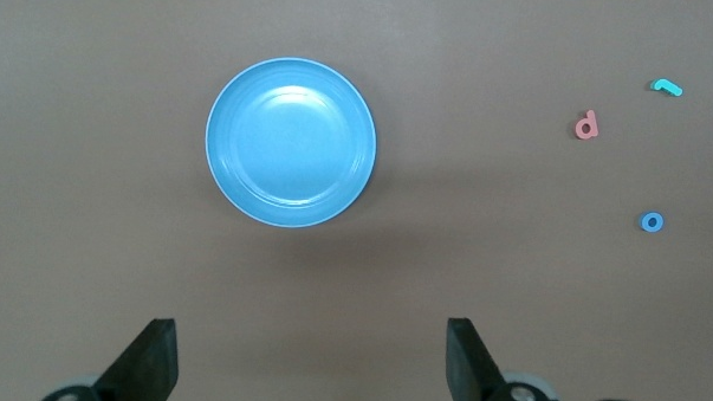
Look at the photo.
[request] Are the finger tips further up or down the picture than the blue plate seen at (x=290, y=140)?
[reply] down
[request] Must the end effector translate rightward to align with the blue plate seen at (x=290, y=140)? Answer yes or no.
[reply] no
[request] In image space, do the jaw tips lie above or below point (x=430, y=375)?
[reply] above
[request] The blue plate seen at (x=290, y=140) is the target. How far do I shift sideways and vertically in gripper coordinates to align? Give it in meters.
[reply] left: 0.052m and up: 0.047m
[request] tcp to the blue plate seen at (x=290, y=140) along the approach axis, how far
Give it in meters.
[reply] 0.388m
